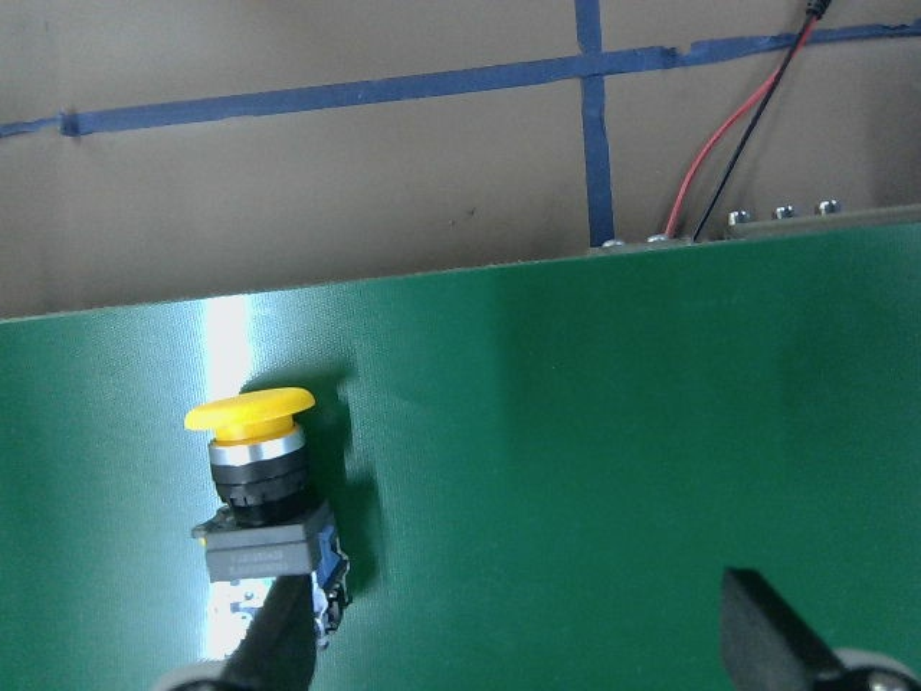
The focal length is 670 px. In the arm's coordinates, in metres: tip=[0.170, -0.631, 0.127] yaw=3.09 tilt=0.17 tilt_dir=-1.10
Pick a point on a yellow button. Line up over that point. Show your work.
Yellow button: pixel (256, 416)
Going straight down, the gripper lands at: (516, 525)
Error right in the image ≈ -0.081 m
Error up in the image ≈ 0.039 m
Image right, in the arm's axes = (cos(yaw), sin(yaw)) = (cos(3.09), sin(3.09)) = (-0.999, 0.052)
Image up, in the arm's axes = (-sin(yaw), cos(yaw)) = (-0.052, -0.999)
Move = error right × image right + error up × image up = -0.081 × (-0.999, 0.052) + 0.039 × (-0.052, -0.999) = (0.079, -0.043) m
Goal = tip + move = (0.170, -0.631) + (0.079, -0.043) = (0.249, -0.674) m
Length of the move = √(0.079² + (-0.043)²) = 0.090 m
Lined up before the move (within 0.02 m)? 0.090 ≥ 0.02, so no
